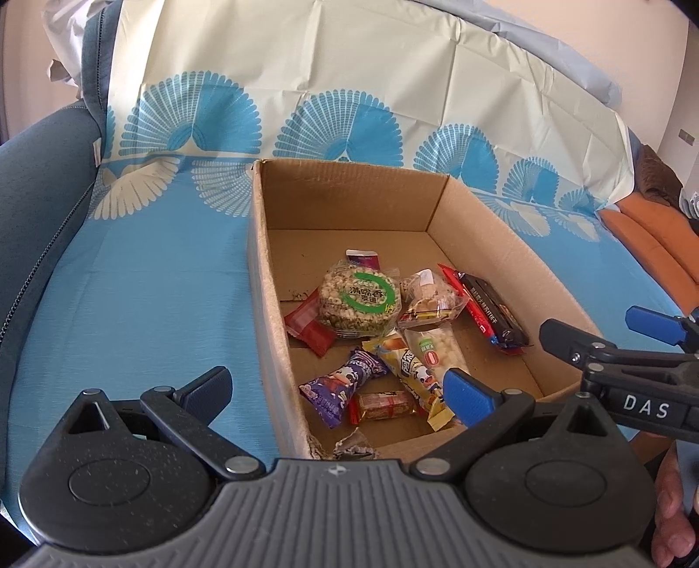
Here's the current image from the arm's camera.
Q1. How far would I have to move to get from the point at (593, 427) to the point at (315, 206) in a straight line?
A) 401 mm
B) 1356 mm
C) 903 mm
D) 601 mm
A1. A

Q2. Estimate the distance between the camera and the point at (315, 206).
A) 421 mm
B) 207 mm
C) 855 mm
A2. A

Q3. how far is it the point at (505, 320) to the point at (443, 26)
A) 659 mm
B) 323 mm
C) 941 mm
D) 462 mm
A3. A

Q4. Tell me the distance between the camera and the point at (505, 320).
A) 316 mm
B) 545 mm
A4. A

